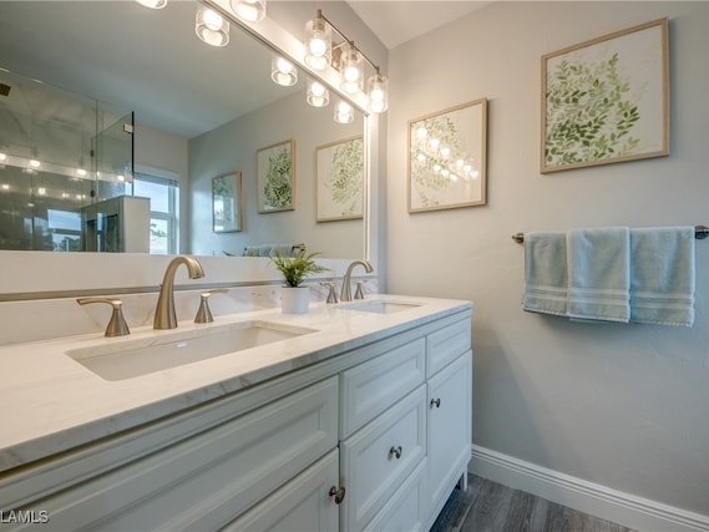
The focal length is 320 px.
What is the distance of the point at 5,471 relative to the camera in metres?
0.31

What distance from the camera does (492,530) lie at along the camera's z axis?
1.19 metres

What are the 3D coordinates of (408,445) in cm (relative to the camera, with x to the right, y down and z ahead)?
(16, 52, 92)

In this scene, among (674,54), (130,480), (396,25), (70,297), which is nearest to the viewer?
(130,480)

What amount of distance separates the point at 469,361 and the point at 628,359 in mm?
575

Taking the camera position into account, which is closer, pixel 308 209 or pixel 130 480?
pixel 130 480

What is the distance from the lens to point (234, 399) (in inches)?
18.9

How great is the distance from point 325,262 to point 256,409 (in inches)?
37.9

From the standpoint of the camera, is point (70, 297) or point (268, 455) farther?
point (70, 297)

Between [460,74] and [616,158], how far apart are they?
0.81 m

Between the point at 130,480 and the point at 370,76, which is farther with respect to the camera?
the point at 370,76

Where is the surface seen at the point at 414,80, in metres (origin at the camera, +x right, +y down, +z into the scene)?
(0.33, -1.01, 1.73)

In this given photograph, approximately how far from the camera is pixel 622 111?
3.86 feet

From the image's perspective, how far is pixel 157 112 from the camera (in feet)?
2.95

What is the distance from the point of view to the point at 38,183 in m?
0.70

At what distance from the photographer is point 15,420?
0.35m

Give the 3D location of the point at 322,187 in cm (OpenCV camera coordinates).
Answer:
(-15, -36, 147)

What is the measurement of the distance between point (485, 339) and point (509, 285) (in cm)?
28

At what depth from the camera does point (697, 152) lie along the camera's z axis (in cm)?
106

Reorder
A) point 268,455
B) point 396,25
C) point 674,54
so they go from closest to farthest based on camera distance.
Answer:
point 268,455, point 674,54, point 396,25

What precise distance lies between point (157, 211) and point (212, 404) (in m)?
0.67

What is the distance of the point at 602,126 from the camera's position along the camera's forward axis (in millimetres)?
1217

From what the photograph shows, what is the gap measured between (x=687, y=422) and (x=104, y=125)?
2.01 m
